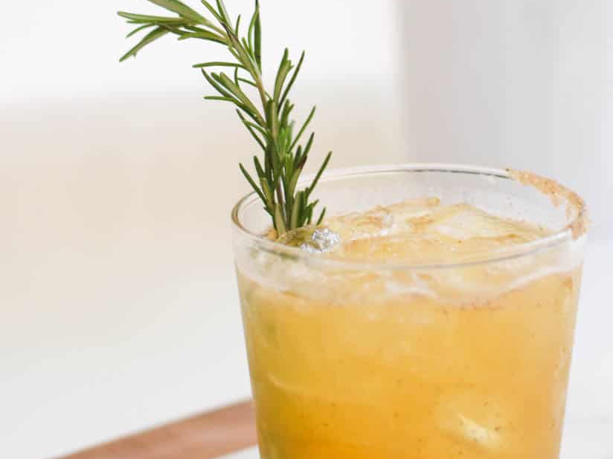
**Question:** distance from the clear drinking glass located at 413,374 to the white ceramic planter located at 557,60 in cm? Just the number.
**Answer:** 33.5

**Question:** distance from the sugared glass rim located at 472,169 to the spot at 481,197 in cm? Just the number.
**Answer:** 0.8

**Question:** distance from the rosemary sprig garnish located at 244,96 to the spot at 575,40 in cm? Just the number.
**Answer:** 30.9

